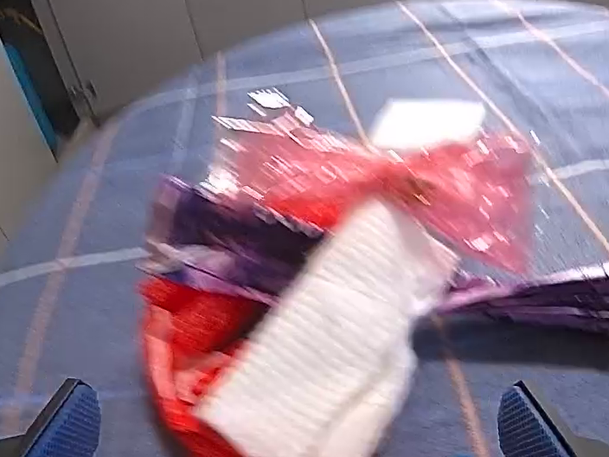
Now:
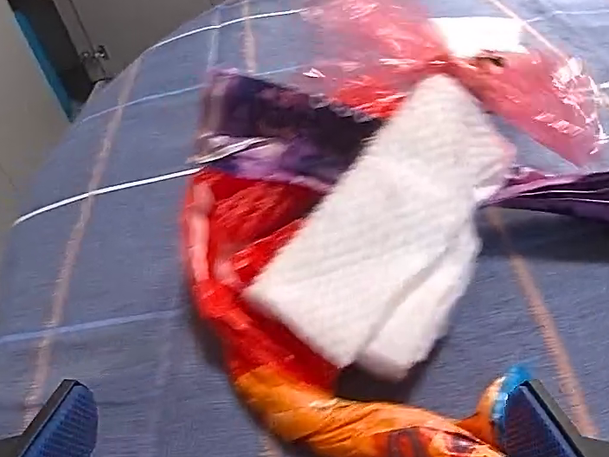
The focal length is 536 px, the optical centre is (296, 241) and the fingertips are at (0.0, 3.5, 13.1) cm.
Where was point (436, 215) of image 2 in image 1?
[373, 334]
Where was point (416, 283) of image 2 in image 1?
[353, 403]
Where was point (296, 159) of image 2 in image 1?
[242, 271]
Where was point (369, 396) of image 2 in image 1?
out of view
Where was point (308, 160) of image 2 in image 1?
[254, 272]
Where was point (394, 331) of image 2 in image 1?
[331, 450]
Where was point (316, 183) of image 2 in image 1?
[261, 295]
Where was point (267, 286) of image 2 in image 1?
[212, 410]
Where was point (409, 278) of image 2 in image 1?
[346, 398]
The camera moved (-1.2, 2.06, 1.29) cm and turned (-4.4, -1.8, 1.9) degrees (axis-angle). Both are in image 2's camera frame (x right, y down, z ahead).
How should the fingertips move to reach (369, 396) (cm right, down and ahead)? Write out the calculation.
Same point in image 1: out of view, so can't triangulate
Depth ≈ 15.1 cm
Right of the camera = (x − centre x) × depth ÷ focal length = (369 − 296) × 15.1 ÷ 536 = 2.1 cm
Down from the camera = (y − centre y) × depth ÷ focal length = (396 − 241) × 15.1 ÷ 536 = 4.4 cm
Offset = (right, down, depth) − fingertips = (2.1, 4.4, 15.1) − (0.0, 3.5, 13.1) = (2.1, 0.9, 2.0) cm
Would the fingertips close on that exact spot? no
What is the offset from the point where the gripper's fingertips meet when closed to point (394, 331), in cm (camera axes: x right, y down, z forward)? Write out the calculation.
Same point in image 1: (331, 450)
Lens distortion: too large to triangulate
Depth ≈ 13.6 cm
Right of the camera = (x − centre x) × depth ÷ focal length = (394 − 296) × 13.6 ÷ 536 = 2.5 cm
Down from the camera = (y − centre y) × depth ÷ focal length = (331 − 241) × 13.6 ÷ 536 = 2.3 cm
Offset = (right, down, depth) − fingertips = (2.5, 2.3, 13.6) − (0.0, 3.5, 13.1) = (2.5, -1.2, 0.5) cm
Would the fingertips close on that exact spot? maybe
